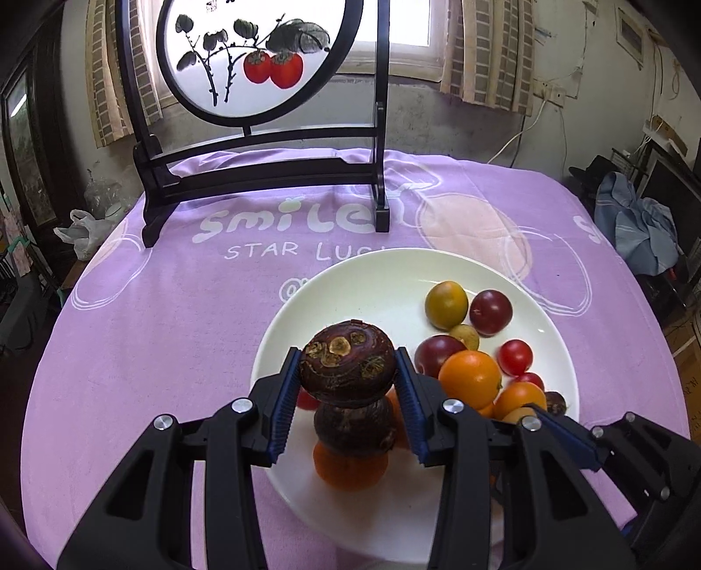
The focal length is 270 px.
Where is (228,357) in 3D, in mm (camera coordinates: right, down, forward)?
(-102, 59, 211)

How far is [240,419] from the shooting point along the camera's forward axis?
7.1 centimetres

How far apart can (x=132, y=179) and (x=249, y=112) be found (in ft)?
3.441

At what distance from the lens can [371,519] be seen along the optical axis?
0.407ft

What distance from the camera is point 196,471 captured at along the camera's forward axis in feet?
0.477

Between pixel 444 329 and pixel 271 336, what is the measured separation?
13.9cm

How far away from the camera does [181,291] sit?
25.4 centimetres

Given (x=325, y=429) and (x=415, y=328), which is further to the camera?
(x=415, y=328)

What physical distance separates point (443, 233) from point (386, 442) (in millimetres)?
263

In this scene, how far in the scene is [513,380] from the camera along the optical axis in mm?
184

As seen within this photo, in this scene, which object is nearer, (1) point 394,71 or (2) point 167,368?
(2) point 167,368

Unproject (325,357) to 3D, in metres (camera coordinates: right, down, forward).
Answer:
(-0.009, 0.028, 0.108)

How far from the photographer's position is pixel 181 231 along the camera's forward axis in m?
0.332

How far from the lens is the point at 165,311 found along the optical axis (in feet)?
0.779

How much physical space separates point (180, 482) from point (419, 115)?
1.051 metres

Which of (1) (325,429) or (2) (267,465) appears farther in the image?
(1) (325,429)

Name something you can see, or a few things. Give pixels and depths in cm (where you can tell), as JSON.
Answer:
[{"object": "purple cloth", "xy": [145, 342], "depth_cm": 21.3}, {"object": "painted screen", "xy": [263, 57]}, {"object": "dark brown fruit", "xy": [347, 362], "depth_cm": 10.4}, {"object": "plate", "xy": [351, 281], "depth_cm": 23.6}]

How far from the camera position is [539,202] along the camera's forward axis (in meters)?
0.360
